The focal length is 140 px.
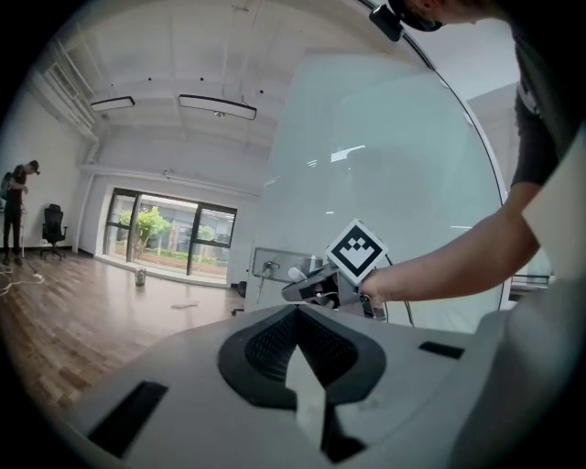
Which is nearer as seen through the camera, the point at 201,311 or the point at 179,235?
the point at 201,311

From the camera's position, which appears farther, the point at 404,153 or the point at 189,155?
the point at 189,155

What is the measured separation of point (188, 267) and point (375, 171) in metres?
3.836

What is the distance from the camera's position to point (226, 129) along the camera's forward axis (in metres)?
2.465

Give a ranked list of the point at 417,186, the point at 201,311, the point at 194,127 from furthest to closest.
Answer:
the point at 194,127, the point at 201,311, the point at 417,186

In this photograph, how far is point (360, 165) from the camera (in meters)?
0.847

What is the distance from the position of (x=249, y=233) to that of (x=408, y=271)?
3.157 metres

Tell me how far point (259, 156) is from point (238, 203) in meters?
1.291

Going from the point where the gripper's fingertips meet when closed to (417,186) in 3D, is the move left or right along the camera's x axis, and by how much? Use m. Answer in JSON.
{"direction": "right", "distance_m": 0.636}

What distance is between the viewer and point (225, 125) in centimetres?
235.7

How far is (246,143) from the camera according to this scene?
114.48 inches

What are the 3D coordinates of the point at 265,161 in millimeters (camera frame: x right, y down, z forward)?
(-707, -1807, 3114)

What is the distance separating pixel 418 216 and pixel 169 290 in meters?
3.379

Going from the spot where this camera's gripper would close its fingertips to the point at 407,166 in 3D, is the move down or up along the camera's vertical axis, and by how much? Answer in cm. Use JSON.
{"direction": "up", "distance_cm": 44.5}

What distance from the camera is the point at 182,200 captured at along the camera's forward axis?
2.751 m

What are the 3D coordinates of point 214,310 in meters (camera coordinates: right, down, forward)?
(-1.200, 1.151, 1.772)

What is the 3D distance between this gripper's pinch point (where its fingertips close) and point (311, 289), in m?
0.120

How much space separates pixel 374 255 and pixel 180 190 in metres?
3.836

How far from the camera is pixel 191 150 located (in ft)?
8.141

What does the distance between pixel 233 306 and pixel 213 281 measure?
1162 millimetres

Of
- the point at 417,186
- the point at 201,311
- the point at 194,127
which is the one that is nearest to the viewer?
the point at 417,186

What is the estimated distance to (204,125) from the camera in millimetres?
2279

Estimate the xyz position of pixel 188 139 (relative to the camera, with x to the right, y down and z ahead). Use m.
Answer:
(-2.528, -2.290, 2.423)

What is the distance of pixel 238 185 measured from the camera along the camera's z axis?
287.7 centimetres

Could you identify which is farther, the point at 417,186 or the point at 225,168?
the point at 225,168

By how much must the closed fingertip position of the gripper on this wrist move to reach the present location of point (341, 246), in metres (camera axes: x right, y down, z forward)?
(0.059, -0.037, 0.080)

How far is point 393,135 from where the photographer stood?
0.677 metres
